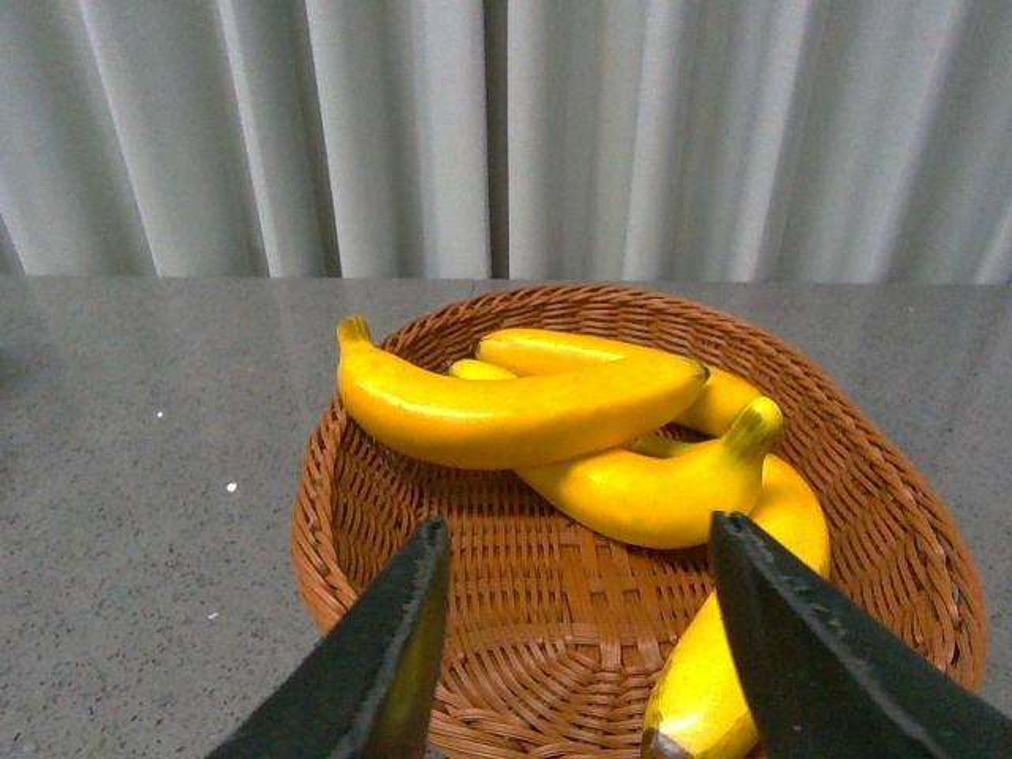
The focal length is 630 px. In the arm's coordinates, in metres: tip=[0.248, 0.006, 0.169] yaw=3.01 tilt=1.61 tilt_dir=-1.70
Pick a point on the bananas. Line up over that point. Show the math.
Bananas: at (514, 408)
Going straight down, the gripper lands: below the image
Offset right in the image: about -0.006 m
Offset up in the image: about 0.171 m
Image right, in the arm's axes = (cos(yaw), sin(yaw)) = (cos(3.01), sin(3.01)) = (-0.991, 0.131)
Image up, in the arm's axes = (-sin(yaw), cos(yaw)) = (-0.131, -0.991)
Move = offset right * image right + offset up * image up = -0.006 * (-0.991, 0.131) + 0.171 * (-0.131, -0.991) = (-0.016, -0.170) m
New position = tip + move = (0.248, 0.006) + (-0.016, -0.170) = (0.232, -0.164) m
Distance to move = sqrt((-0.016)^2 + (-0.170)^2) = 0.171 m
Lined up before moving (within 0.02 m)? 0.171 >= 0.02, so no
